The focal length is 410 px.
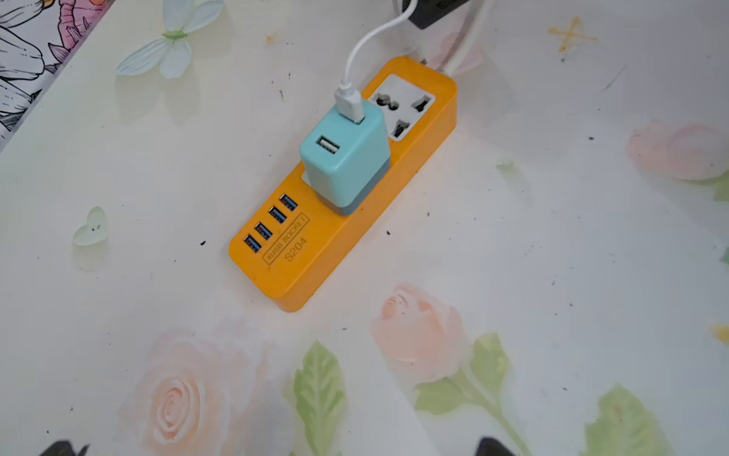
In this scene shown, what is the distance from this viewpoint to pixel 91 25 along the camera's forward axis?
0.428m

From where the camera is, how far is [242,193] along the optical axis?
0.951 feet

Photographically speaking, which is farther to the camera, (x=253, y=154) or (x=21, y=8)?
(x=21, y=8)

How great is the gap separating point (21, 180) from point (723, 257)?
501mm

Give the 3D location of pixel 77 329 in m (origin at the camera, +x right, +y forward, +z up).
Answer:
(-0.213, 0.269, -0.071)

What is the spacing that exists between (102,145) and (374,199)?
261 millimetres

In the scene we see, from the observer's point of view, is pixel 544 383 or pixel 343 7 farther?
pixel 343 7

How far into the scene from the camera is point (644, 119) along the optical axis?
26.5cm

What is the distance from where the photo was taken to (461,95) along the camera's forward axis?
29.0 centimetres

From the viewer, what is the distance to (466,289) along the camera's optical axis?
0.242m

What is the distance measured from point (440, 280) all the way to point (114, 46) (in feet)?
1.255

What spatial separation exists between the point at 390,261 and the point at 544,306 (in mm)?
80

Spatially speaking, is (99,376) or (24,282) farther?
(24,282)

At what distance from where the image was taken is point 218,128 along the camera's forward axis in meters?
0.317

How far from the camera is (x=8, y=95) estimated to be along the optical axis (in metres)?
0.377

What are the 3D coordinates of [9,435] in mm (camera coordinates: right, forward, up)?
(-249, 244, -138)

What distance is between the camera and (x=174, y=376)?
245 mm

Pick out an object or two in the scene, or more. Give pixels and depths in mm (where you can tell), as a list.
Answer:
- orange power strip (295,266): 229 mm
- teal adapter (343,158): 196 mm
- thin white cable (369,35)
